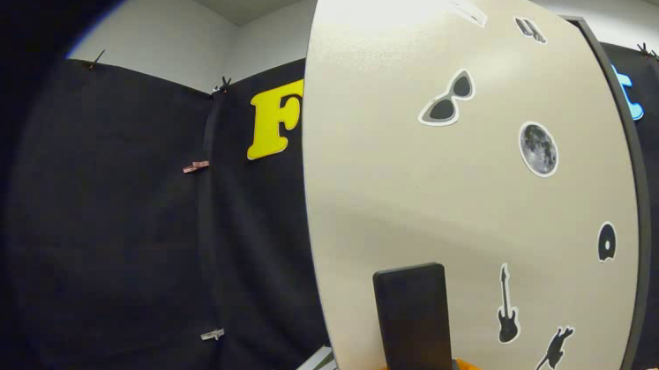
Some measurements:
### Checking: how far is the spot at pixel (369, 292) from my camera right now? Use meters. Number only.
0.117

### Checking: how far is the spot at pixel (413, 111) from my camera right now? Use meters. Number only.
0.137

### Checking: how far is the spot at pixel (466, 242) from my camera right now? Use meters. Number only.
0.116

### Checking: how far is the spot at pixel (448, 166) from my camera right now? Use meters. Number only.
0.127

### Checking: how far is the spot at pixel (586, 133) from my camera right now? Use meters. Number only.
0.117

